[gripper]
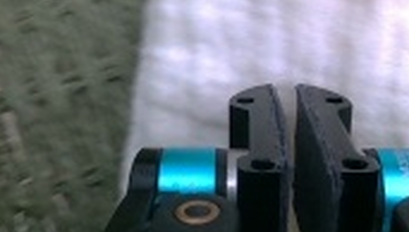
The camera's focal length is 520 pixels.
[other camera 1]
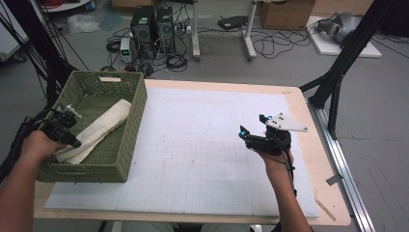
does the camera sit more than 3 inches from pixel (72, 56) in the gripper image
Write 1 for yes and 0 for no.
1
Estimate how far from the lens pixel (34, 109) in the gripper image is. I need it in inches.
approximately 5.7 inches
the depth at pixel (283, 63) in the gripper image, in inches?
approximately 5.3 inches
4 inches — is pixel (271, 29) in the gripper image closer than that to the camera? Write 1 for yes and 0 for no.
0
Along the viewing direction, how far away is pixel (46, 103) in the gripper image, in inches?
approximately 5.7 inches
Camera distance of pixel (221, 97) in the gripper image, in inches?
approximately 5.4 inches
